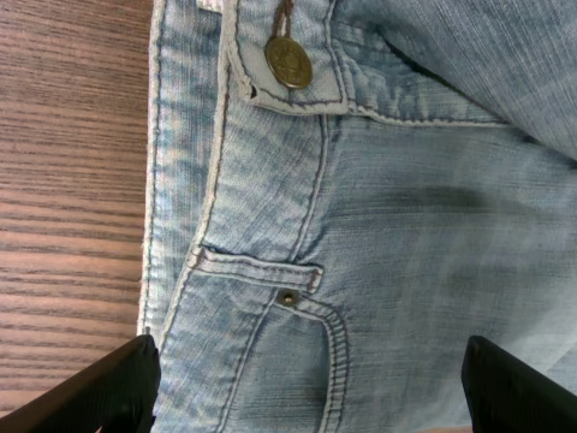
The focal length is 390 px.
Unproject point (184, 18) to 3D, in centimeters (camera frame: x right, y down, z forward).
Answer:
(-3.3, -6.4, 12.7)

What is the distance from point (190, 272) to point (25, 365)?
0.081 m

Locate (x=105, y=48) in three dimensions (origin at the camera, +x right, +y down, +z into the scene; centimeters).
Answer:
(-6.0, -5.5, 13.2)

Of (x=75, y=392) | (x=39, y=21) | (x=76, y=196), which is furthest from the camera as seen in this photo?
(x=76, y=196)

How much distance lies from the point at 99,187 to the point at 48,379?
0.089 m

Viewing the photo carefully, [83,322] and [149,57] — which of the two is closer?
[149,57]

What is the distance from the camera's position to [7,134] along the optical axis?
0.134 m

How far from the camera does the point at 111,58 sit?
13.3 cm

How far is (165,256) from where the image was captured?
6.00 inches

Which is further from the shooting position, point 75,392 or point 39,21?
point 39,21

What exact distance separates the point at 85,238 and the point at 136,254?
0.019 meters

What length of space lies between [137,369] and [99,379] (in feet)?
0.047

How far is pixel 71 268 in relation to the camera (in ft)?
0.510

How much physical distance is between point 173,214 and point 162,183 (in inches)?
0.48

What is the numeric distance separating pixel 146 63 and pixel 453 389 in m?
0.211

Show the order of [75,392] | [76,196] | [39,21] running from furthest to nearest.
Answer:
1. [76,196]
2. [39,21]
3. [75,392]

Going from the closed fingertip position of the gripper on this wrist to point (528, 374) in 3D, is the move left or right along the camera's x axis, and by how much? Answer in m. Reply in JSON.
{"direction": "right", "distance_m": 0.039}

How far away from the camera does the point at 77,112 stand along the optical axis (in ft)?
0.448

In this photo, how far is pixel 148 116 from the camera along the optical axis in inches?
5.58

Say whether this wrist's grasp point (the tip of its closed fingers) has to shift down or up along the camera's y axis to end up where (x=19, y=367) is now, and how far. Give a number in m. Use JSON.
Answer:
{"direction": "down", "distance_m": 0.028}

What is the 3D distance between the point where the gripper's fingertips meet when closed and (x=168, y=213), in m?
0.080

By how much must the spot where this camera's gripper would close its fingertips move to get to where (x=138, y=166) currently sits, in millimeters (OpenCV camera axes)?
(-61, -52, 53)

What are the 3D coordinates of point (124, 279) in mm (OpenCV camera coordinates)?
(-66, 26, 162)

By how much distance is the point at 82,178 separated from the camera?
0.475 feet

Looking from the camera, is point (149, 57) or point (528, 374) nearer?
point (528, 374)

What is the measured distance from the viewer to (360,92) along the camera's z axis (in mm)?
140

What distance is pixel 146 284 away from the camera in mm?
156
